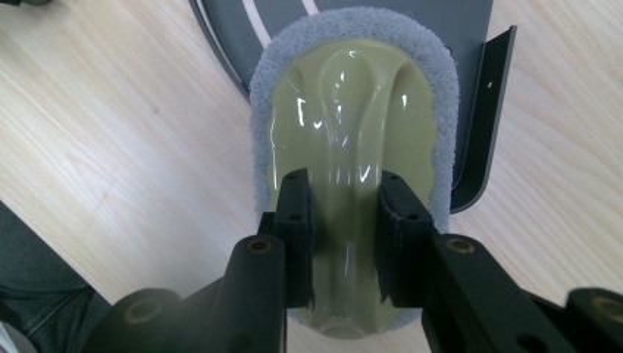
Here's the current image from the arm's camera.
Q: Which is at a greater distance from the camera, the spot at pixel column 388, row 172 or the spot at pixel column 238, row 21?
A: the spot at pixel column 238, row 21
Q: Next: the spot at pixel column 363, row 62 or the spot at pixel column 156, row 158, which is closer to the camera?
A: the spot at pixel column 363, row 62
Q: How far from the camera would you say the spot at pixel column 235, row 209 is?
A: approx. 25.7 cm
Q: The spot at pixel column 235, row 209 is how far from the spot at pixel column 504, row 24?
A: approx. 24.3 cm
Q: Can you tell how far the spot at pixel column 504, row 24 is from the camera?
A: approx. 22.7 cm
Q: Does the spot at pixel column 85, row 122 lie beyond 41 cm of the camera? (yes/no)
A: no
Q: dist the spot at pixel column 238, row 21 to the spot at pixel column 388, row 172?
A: approx. 19.1 cm
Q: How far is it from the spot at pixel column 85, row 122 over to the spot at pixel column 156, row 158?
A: approx. 6.2 cm
